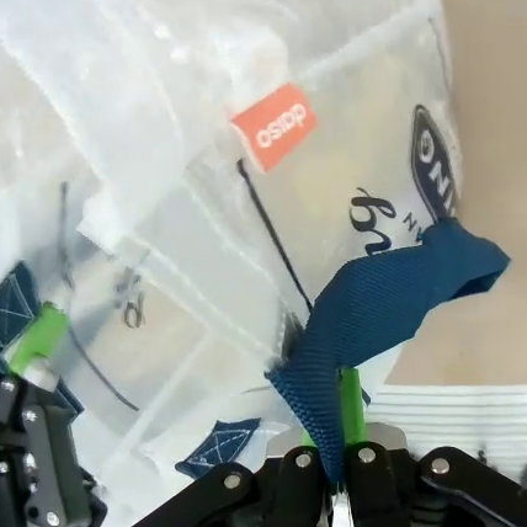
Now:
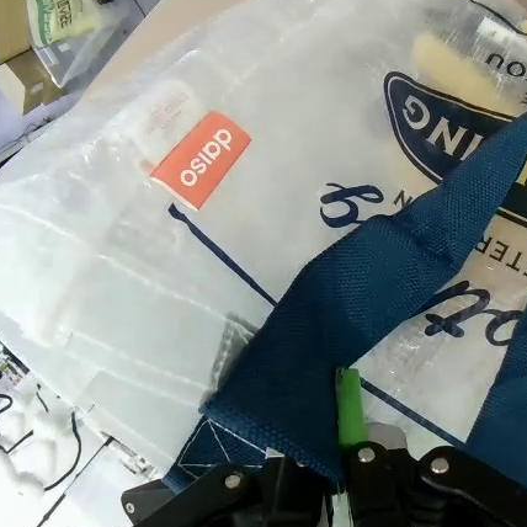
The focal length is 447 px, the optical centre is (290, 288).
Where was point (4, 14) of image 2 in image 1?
out of view
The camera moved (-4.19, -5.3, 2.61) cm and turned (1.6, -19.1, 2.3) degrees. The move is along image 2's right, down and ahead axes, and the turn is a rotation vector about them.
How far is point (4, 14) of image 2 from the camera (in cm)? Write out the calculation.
In image 1: out of view, so can't triangulate
Depth by eye ~ 129.6 cm
